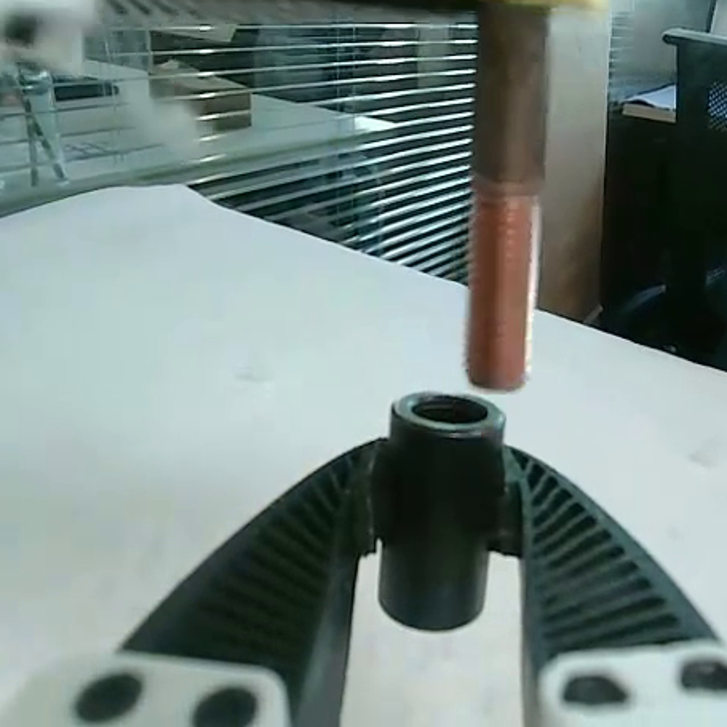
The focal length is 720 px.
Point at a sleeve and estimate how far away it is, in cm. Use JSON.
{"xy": [440, 521], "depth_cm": 12.4}
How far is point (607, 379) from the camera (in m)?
0.449
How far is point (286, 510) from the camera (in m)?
0.112
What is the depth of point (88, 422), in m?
0.367
